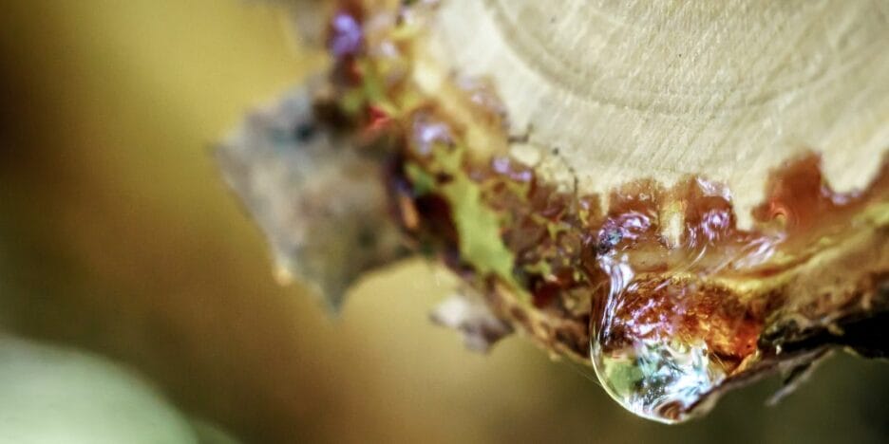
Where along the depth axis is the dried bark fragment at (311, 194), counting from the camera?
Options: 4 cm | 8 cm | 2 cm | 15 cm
8 cm
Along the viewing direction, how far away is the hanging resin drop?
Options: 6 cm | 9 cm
6 cm
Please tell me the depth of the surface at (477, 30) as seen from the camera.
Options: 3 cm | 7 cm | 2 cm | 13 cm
7 cm
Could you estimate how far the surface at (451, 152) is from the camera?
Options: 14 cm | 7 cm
7 cm
